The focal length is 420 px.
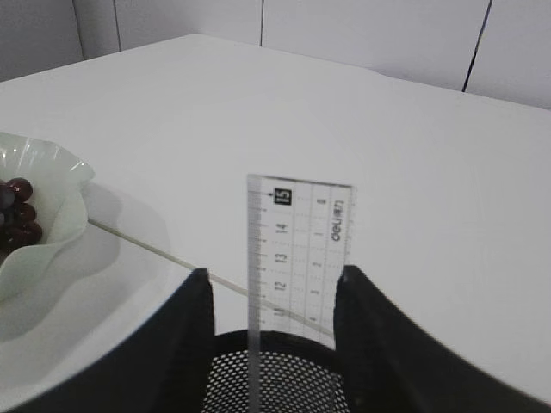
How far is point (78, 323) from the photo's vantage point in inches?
10.28

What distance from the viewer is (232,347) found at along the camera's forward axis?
0.451ft

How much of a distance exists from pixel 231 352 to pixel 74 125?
447 millimetres

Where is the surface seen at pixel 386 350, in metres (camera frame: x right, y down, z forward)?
(0.020, 0.029, 0.077)

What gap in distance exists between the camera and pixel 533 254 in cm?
34.5

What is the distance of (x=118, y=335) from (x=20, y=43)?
116.6 cm

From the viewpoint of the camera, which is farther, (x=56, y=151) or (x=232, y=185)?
(x=232, y=185)

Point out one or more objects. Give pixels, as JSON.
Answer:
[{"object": "pen holder", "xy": [268, 371]}]

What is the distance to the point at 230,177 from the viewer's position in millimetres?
417

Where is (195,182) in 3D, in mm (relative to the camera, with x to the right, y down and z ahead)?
(-79, -7, 407)

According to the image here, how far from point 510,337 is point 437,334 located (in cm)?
4.7

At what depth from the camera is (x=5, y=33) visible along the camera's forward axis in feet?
3.588

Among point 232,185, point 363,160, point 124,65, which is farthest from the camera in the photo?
point 124,65

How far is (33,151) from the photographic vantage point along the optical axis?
13.50 inches

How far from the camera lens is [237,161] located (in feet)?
1.465

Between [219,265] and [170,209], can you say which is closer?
[219,265]

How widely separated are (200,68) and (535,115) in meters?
0.519

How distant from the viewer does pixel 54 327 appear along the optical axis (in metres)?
0.258
